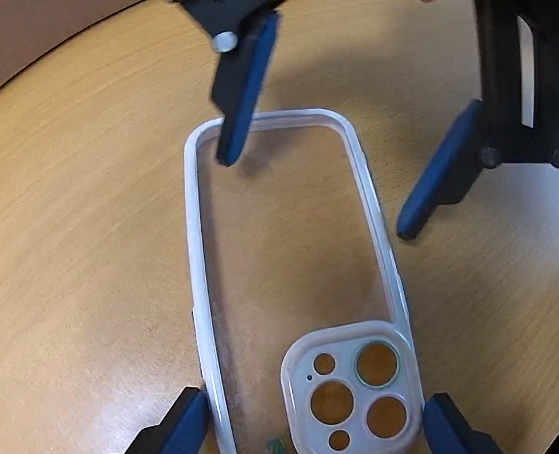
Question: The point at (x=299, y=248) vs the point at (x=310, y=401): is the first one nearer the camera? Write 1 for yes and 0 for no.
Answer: 0

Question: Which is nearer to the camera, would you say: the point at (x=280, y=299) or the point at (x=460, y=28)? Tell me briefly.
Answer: Going with the point at (x=280, y=299).

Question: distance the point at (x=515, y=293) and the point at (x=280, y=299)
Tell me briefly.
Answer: My estimate is 107 mm.

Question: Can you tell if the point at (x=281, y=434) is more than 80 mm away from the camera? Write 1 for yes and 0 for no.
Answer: 1

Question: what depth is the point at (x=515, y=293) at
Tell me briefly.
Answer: Around 135 mm.

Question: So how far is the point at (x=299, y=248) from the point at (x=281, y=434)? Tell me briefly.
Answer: My estimate is 71 mm.

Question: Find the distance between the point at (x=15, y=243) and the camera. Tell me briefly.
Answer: 140 mm or so.

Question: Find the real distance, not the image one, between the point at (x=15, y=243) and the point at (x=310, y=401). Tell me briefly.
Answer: Roughly 155 mm in a straight line.

